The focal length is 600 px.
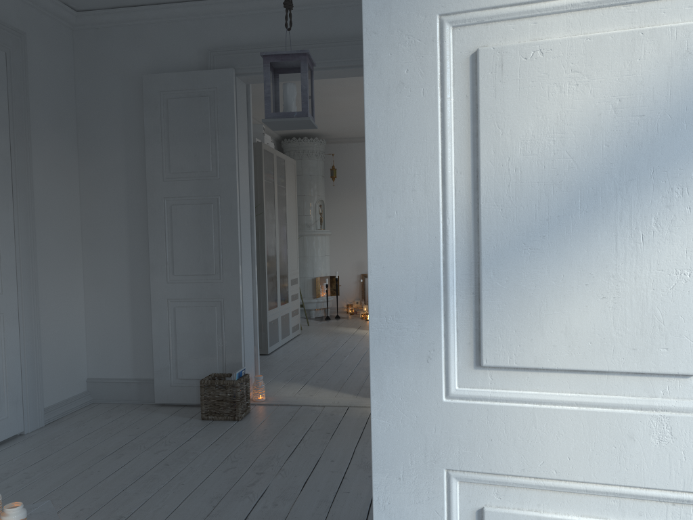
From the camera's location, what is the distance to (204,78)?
413 cm

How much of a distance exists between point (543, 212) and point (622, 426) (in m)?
0.33

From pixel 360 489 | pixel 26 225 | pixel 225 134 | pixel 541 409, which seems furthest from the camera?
pixel 225 134

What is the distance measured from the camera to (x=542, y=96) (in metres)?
0.89

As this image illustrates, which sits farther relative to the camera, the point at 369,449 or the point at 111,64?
the point at 111,64

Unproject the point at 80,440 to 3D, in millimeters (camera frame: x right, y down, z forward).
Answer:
(-1583, 1009, 3576)

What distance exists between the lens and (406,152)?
958 millimetres

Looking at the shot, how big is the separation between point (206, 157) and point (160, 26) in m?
1.01

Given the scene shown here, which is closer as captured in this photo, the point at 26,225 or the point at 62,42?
the point at 26,225

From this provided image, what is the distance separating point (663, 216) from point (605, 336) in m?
0.19

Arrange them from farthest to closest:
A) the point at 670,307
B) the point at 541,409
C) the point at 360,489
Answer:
the point at 360,489, the point at 541,409, the point at 670,307

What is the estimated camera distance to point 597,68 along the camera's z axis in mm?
866

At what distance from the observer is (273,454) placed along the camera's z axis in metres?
3.25

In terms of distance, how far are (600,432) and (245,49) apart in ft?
12.6

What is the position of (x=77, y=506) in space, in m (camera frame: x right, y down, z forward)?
(-1.19, 1.04, 2.65)

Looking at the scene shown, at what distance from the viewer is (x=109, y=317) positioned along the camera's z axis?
174 inches

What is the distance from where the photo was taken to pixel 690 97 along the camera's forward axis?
0.83m

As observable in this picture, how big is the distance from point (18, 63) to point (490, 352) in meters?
3.84

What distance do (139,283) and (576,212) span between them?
3.95 meters

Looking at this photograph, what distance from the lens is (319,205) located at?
9.36m

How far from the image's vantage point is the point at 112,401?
4.42 meters

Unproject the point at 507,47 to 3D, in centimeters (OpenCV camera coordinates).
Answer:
(24, -34, 90)

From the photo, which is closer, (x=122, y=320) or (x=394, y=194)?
(x=394, y=194)
